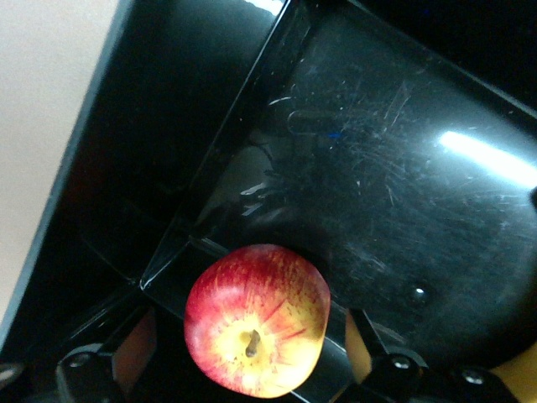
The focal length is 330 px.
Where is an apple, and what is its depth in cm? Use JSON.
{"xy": [256, 312], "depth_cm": 14.0}
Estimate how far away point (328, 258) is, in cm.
19.5
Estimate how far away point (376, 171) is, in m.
0.177
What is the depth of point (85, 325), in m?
0.180
